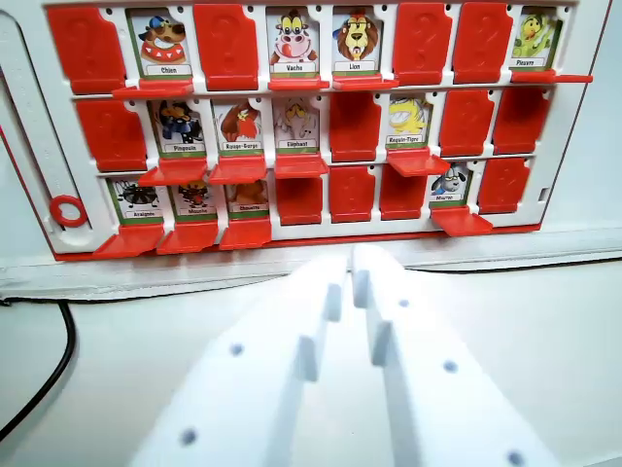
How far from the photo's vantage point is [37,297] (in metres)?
0.213

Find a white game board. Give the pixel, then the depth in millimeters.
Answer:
(39,146), 178 millimeters

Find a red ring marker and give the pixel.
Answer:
(68, 210)

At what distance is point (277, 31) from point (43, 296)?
21.4 cm

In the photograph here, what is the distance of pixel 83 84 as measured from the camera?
165mm

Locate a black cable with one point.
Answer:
[62,366]

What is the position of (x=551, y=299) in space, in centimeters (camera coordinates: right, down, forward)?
(16.9, 5.5, 23.9)

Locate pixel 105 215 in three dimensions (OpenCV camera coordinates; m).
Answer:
(-0.121, -0.003, 0.199)

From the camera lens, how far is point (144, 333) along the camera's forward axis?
0.718 feet

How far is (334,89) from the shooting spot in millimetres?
173

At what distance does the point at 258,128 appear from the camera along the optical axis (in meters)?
0.190

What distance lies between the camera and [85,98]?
0.168 m

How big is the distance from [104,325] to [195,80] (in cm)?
16.6

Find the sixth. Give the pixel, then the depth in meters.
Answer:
(401, 193), 0.210 meters

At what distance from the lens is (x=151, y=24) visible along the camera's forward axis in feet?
0.526

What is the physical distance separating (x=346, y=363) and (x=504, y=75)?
0.196 metres

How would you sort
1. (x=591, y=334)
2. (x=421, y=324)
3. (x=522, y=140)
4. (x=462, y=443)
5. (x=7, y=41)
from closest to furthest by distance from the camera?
(x=462, y=443), (x=421, y=324), (x=7, y=41), (x=522, y=140), (x=591, y=334)

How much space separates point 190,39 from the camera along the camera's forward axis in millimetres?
162

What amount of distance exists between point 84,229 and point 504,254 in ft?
0.898

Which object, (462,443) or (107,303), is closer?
(462,443)

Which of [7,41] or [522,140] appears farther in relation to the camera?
[522,140]
